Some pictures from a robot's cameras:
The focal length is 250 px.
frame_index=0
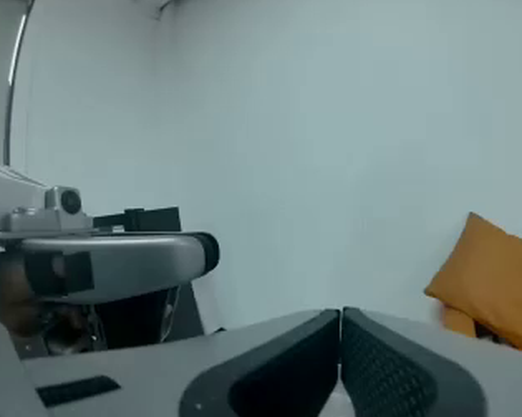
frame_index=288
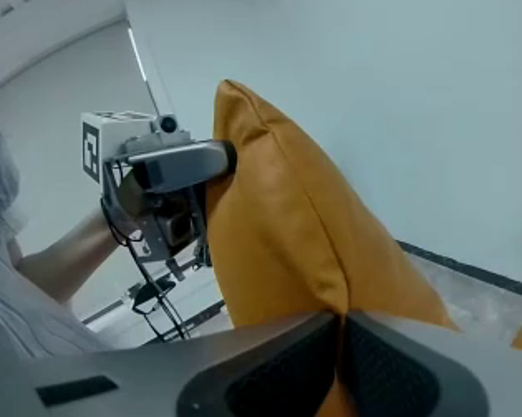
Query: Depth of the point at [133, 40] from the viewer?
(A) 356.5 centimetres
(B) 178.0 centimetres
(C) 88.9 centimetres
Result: (B) 178.0 centimetres
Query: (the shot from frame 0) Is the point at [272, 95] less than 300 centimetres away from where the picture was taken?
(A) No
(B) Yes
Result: (B) Yes
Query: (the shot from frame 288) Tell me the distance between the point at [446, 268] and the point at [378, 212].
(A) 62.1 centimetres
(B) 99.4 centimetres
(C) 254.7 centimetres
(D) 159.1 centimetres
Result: (A) 62.1 centimetres
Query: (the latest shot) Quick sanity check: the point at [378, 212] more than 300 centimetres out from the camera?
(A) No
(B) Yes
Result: (A) No
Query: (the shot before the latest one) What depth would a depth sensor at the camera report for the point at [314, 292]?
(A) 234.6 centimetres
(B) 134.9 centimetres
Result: (B) 134.9 centimetres
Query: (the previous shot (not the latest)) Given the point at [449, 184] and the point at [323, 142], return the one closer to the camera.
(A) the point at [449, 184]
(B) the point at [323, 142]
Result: (A) the point at [449, 184]
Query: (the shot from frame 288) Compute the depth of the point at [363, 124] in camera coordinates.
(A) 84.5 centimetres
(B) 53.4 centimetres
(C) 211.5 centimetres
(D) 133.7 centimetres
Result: (D) 133.7 centimetres
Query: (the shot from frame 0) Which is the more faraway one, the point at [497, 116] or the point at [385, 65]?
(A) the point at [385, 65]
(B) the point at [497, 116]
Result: (A) the point at [385, 65]
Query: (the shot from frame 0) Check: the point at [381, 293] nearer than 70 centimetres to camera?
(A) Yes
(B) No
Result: (B) No
